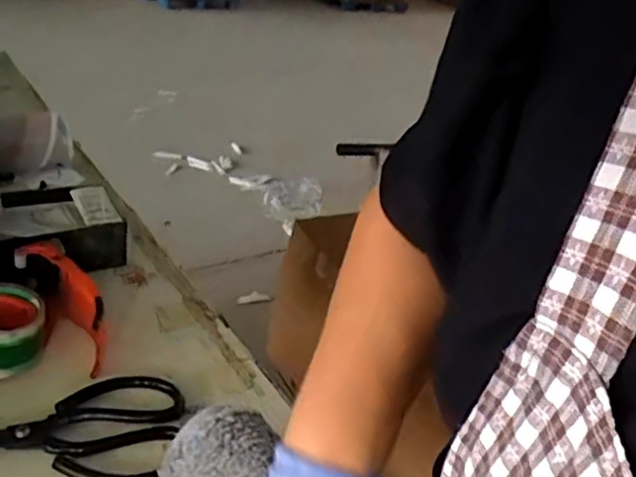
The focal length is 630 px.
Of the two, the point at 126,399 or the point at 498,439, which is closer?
the point at 498,439

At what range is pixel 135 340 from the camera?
59.5 cm

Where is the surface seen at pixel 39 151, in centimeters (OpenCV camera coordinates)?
(-35.5, -11.0, 78.8)

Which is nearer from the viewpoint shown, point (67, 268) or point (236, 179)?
point (67, 268)

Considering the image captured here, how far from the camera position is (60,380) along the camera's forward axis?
521 millimetres

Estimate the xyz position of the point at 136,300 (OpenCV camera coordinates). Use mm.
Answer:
(-187, 63, 641)

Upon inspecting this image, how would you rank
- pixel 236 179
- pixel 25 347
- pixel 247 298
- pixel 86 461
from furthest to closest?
pixel 236 179 → pixel 247 298 → pixel 25 347 → pixel 86 461

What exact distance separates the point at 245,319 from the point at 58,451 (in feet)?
5.045

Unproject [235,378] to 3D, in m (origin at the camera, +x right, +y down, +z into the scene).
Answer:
(-0.076, 0.128, 0.578)

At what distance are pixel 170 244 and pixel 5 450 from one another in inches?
65.07

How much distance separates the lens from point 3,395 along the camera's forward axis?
0.499m

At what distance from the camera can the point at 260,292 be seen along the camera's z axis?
210.0 cm

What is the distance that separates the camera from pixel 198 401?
0.546 metres

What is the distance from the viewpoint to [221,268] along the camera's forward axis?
2.072 m

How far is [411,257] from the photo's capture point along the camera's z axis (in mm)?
373

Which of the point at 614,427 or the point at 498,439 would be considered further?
the point at 498,439

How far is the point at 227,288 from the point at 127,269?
4.412 feet

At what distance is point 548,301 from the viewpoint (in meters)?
0.212

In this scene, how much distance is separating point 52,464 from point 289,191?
218.7 centimetres

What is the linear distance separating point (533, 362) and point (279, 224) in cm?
223.6

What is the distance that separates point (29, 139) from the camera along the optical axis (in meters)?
0.768

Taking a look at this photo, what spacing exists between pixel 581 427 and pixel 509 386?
0.103 ft

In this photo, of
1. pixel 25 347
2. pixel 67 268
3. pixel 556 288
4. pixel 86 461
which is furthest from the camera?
pixel 67 268
